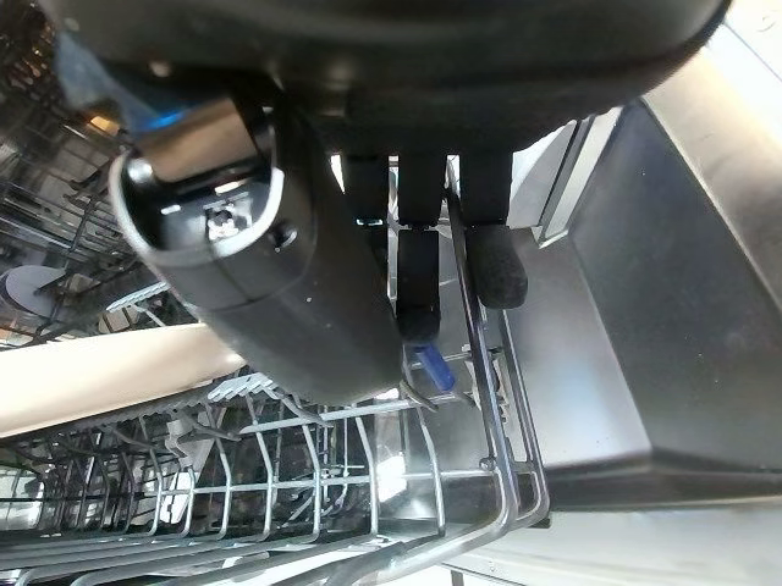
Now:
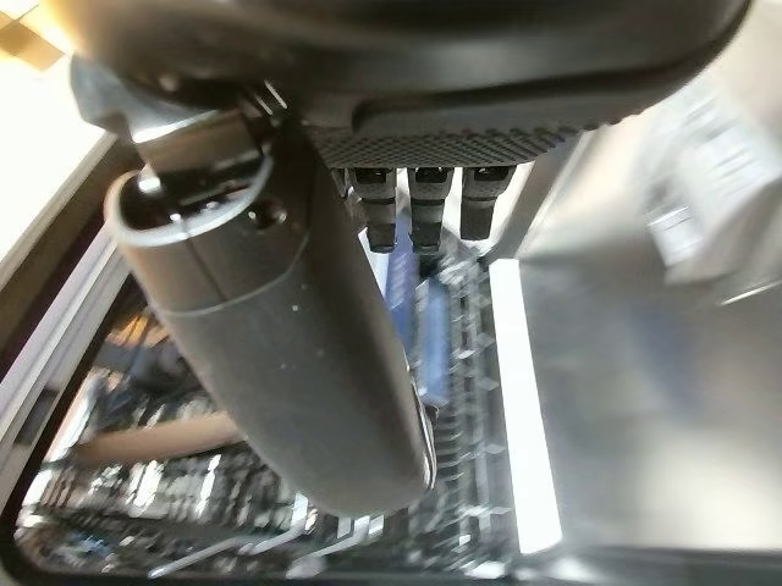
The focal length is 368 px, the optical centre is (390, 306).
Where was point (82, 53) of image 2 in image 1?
moved
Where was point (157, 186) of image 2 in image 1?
on the gripper
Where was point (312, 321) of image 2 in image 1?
on the gripper
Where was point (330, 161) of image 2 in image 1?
on the gripper
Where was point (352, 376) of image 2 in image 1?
on the gripper
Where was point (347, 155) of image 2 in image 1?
on the gripper
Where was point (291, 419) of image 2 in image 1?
on the gripper
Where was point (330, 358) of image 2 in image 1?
on the gripper
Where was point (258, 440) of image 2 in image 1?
on the gripper
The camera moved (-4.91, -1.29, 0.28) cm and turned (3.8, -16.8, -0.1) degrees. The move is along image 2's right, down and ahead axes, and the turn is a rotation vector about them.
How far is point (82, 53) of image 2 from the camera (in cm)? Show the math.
Match in image 1: it moved, so can't triangulate
Depth: about 4.5 cm
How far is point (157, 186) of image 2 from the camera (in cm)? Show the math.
Match in image 1: it moves with the camera, so can't triangulate
Depth: about 5.3 cm
